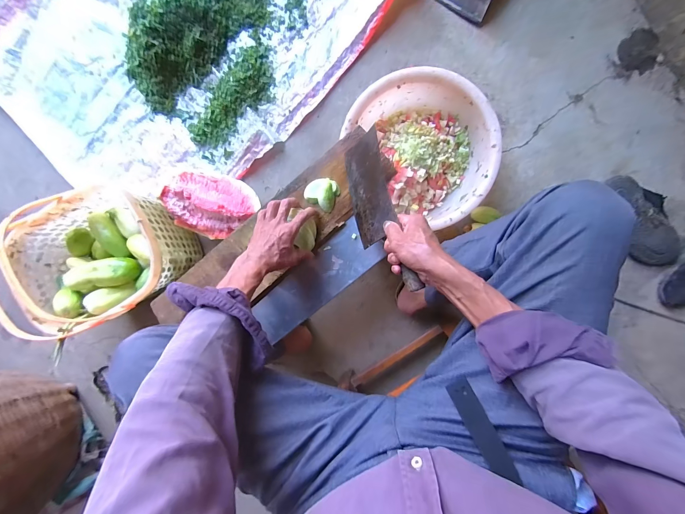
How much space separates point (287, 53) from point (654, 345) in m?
1.239

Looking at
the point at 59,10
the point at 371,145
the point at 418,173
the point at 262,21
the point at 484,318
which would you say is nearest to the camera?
the point at 484,318

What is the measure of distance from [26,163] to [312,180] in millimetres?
1057

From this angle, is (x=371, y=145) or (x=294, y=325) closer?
(x=371, y=145)

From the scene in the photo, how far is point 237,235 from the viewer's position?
0.626 metres

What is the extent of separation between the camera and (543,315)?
12.72 inches

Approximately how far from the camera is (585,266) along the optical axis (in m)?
0.340

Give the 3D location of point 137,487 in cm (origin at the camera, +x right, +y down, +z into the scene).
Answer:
(-15.7, 17.6, 22.1)

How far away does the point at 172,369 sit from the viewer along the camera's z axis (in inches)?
12.14

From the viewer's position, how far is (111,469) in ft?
0.793

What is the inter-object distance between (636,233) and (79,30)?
5.501 feet

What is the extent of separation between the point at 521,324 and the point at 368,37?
0.811 metres

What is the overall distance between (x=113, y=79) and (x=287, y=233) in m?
0.871

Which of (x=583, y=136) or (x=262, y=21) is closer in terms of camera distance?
(x=583, y=136)

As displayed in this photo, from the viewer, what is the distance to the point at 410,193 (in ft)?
2.457

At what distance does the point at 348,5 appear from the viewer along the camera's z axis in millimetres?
780

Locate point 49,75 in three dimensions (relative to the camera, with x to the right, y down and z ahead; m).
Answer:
(-0.949, -0.587, 0.932)

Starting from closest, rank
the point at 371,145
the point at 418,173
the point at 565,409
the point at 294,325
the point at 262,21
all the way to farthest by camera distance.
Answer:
the point at 565,409 < the point at 371,145 < the point at 294,325 < the point at 418,173 < the point at 262,21

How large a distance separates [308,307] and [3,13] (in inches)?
53.34

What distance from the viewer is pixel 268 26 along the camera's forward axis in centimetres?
82.1

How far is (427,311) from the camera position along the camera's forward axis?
0.796 metres

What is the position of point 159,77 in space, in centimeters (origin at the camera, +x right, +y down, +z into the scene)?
(-52.6, -51.7, 82.9)
